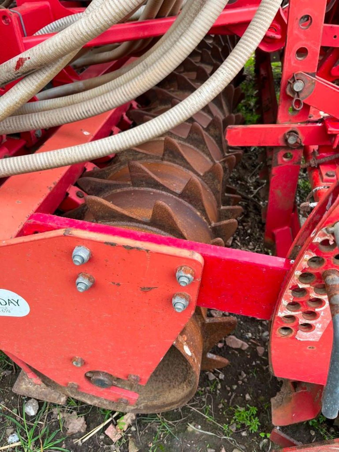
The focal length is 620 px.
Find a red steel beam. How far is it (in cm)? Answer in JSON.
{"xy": [218, 273], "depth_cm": 121.6}
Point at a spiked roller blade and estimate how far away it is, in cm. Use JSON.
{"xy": [175, 207], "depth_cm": 144.4}
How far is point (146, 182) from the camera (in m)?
1.461
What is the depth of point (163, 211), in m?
1.287
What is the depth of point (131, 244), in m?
1.149
